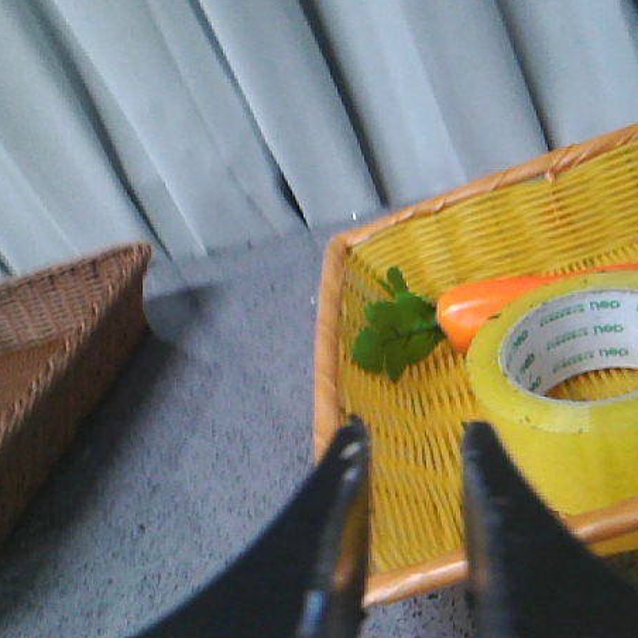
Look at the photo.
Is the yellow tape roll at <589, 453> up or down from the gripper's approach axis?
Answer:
down
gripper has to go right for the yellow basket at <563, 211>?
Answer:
Yes
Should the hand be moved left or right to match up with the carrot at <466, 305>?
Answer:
right
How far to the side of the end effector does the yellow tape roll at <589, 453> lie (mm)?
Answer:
right 70
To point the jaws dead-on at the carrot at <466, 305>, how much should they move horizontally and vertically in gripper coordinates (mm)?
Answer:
right 37, down 74
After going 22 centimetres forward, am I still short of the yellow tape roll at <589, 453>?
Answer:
No
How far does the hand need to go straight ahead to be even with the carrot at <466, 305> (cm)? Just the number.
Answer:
25.5
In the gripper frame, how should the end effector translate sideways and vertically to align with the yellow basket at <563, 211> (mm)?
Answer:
right 107, down 41
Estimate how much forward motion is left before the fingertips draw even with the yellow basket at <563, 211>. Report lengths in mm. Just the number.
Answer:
334
